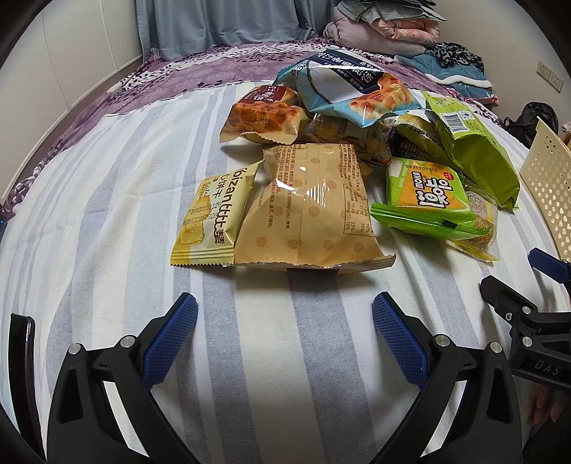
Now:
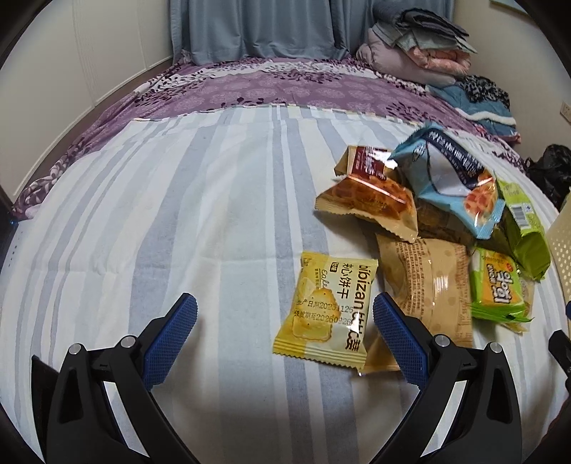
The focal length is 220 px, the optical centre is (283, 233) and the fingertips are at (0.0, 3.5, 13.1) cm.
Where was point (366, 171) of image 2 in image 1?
[256, 99]
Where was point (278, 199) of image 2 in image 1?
[196, 145]
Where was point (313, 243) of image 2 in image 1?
[215, 170]
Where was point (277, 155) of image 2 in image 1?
[207, 114]
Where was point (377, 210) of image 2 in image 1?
[262, 127]
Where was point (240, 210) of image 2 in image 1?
[164, 158]
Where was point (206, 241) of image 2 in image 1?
[131, 183]
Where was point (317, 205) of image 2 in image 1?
[220, 139]
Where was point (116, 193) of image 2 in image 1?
[80, 171]
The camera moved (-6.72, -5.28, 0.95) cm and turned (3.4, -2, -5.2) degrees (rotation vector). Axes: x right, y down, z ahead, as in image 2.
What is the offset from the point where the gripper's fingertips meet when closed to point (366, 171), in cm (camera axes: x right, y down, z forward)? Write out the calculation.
Same point in image 1: (256, 99)
Lens distortion: too large to triangulate
Depth ≈ 14.6 cm
Right of the camera ≈ 6.0 cm
Down from the camera ≈ -4.5 cm
Offset = (right, down, depth) − fingertips = (6.0, -4.5, 14.6) − (0.0, 3.5, 13.1) = (6.0, -8.0, 1.5) cm
Between the fingers? no
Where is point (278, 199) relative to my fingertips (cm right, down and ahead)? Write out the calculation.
Same point in image 1: (196, 145)
Lens distortion: too large to triangulate
Depth ≈ 19.1 cm
Right of the camera = (x − centre x) × depth ÷ focal length = (278 − 283) × 19.1 ÷ 220 = -0.4 cm
Down from the camera = (y − centre y) × depth ÷ focal length = (199 − 233) × 19.1 ÷ 220 = -3.0 cm
Offset = (right, down, depth) − fingertips = (-0.4, -3.0, 19.1) − (0.0, 3.5, 13.1) = (-0.4, -6.5, 6.0) cm
Between the fingers? no
